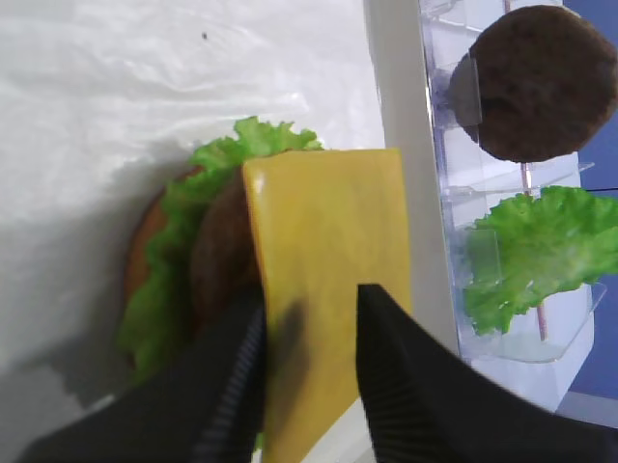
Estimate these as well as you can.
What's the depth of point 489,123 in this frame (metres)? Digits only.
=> 0.289
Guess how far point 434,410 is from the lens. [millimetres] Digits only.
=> 64
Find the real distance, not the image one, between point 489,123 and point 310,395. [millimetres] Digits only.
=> 221
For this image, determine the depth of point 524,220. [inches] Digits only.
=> 11.6
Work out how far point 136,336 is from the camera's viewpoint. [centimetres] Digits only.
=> 12.7
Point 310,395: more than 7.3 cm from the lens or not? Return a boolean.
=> True
